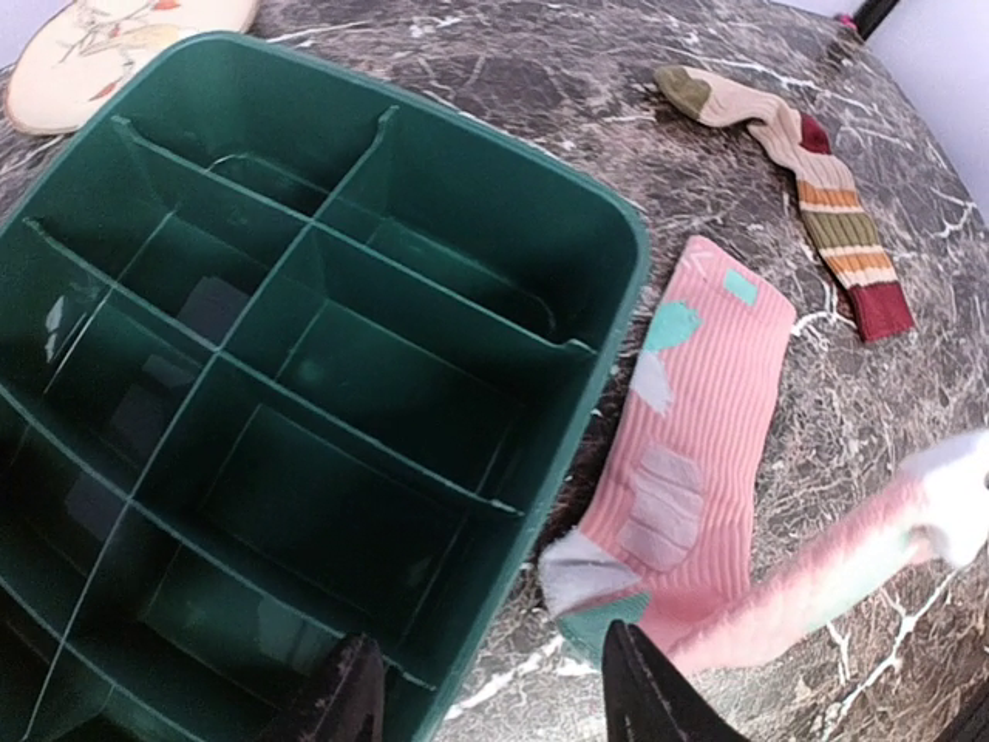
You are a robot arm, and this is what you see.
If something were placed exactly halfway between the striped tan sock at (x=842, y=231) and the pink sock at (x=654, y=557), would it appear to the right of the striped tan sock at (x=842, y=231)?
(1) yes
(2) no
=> 2
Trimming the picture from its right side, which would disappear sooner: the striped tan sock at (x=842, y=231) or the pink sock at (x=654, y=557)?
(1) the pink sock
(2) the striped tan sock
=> 2
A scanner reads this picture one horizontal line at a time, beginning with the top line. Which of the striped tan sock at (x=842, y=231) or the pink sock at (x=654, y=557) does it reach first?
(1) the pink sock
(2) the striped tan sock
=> 2
